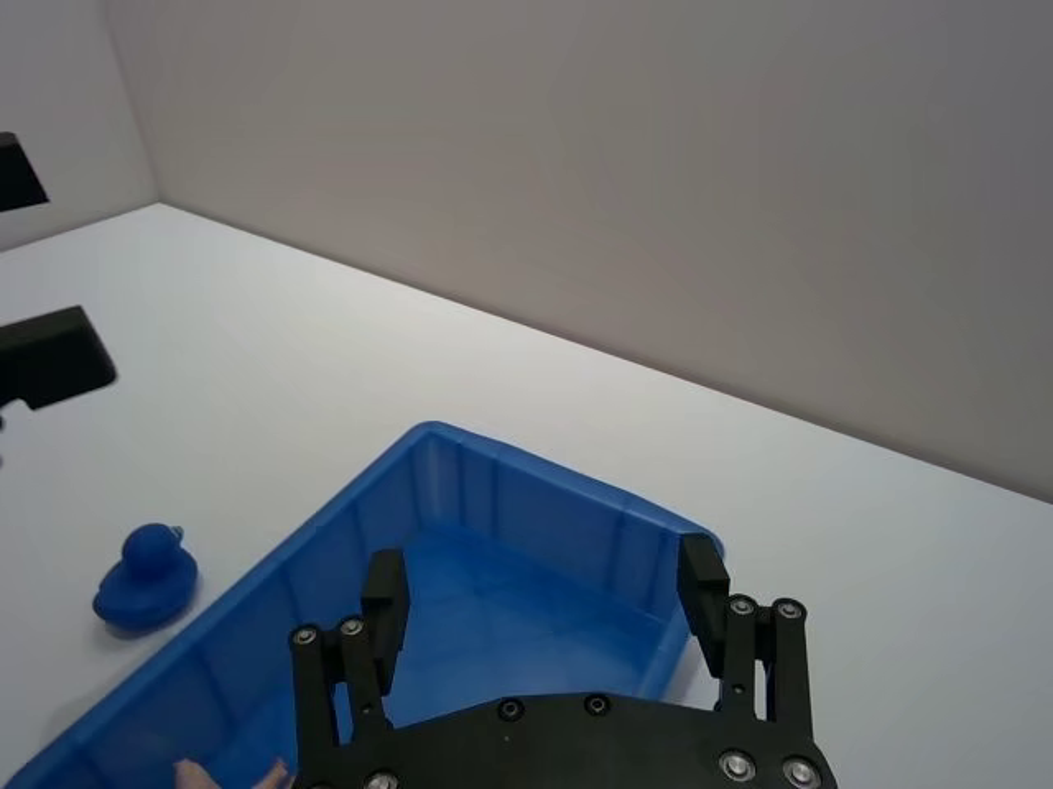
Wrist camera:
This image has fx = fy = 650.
Prompt: I'm about to grab the blue doll. How wide is it?
Response: 4 cm

